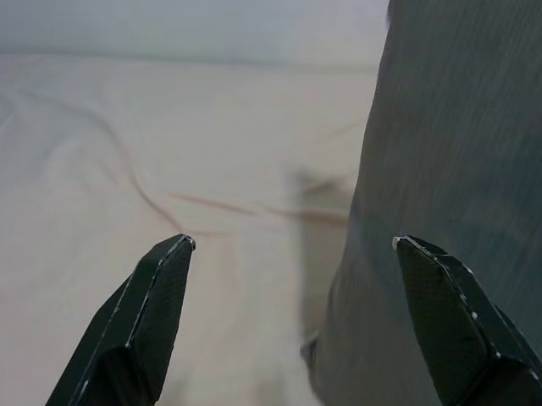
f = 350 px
<question>Is distance camera to point (149, 147) smaller than 0.98 meters? True or false?</question>
<answer>True</answer>
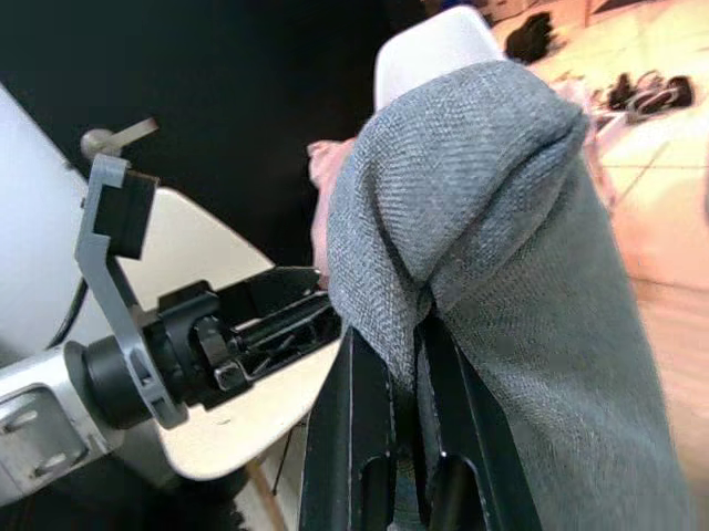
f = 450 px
<question>Is distance camera to point (322, 412) smaller than 0.1 meters? True or false?</question>
<answer>True</answer>
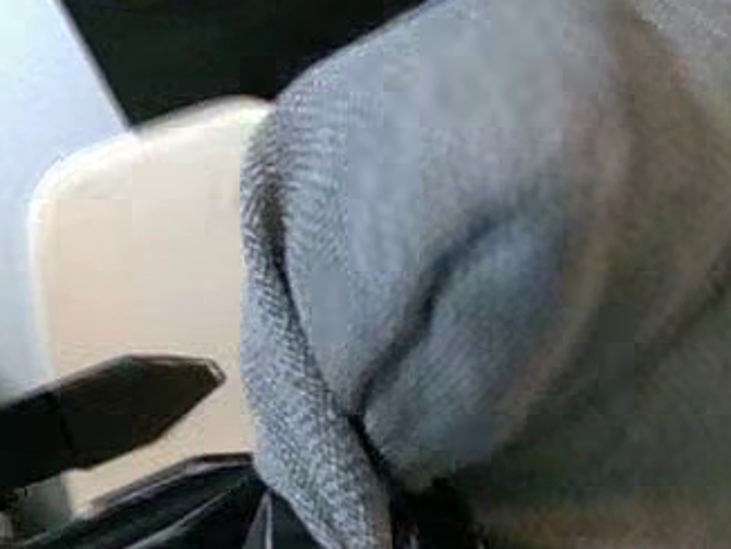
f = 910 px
<question>Is distance camera to point (718, 101) smaller than 0.1 meters? True or false?</question>
<answer>True</answer>
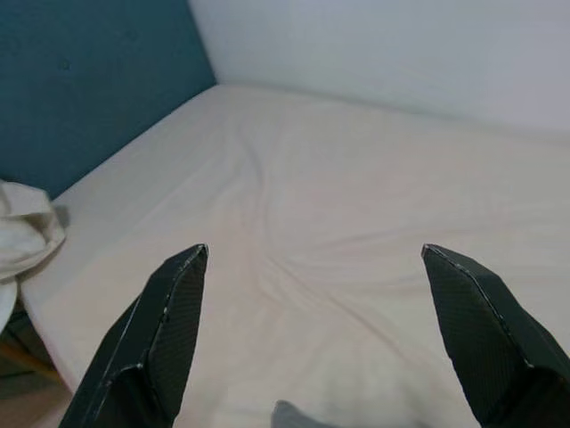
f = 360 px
<question>Is distance camera to point (544, 403) smaller than 0.05 meters? True or false?</question>
<answer>False</answer>
